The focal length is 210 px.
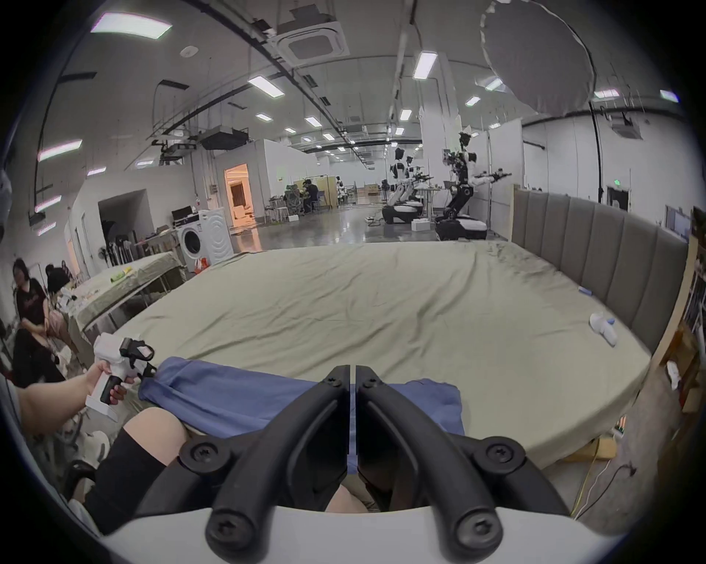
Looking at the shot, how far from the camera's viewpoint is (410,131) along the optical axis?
6671 mm

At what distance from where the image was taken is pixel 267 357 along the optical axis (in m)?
0.427

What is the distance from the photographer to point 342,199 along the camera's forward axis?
25.108 feet

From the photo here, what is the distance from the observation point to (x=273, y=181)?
22.211 feet

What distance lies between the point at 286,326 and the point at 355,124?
917.1 centimetres

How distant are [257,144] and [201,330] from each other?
313.58 inches

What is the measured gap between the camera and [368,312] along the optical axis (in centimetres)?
57.2

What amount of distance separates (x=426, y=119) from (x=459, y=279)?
6.529 m

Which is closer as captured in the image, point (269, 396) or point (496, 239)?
point (269, 396)

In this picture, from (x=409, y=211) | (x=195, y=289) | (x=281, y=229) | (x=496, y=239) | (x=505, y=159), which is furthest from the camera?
(x=281, y=229)

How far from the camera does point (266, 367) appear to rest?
40.0 centimetres

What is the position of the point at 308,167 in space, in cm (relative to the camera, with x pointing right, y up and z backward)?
(-178.0, 459.0, -743.5)

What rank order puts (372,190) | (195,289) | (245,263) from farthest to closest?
(372,190) > (245,263) > (195,289)

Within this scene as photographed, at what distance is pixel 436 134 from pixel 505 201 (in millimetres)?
3961

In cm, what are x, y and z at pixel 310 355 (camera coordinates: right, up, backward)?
(-9.2, -16.0, -43.2)

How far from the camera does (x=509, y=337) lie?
0.406m

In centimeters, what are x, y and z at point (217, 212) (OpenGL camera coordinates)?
(-201.7, 104.9, -259.9)

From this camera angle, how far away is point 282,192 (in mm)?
7220

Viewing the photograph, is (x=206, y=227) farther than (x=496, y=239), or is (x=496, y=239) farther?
(x=496, y=239)

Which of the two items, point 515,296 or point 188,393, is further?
point 515,296

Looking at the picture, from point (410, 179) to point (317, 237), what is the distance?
214.5cm

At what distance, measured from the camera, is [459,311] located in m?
0.529

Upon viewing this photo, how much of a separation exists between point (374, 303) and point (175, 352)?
0.602m
